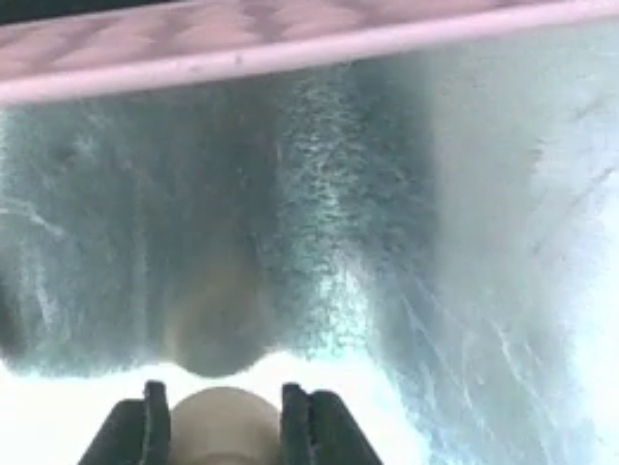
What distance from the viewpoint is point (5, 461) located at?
0.121 metres

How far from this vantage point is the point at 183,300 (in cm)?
11.7

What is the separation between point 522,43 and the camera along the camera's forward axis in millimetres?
112

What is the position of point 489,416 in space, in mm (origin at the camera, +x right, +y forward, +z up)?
(23, 126, -23)

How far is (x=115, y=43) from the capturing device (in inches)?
3.00

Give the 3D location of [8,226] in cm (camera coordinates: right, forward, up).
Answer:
(-3.7, 11.2, 0.1)

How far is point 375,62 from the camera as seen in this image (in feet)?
0.364

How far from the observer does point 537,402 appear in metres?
0.126

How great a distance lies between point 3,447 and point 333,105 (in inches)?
2.41

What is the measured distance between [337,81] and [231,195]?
0.062 ft

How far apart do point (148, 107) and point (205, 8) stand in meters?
0.016

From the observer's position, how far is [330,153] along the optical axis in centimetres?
11.4

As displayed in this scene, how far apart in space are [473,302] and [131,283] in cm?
4.3

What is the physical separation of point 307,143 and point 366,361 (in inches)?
1.16

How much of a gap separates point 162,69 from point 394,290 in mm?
63

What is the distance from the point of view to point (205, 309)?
0.118 m

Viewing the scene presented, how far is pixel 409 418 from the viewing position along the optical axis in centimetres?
12.5

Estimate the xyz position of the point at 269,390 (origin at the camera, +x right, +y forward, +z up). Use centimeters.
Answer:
(-0.5, 12.2, -2.0)
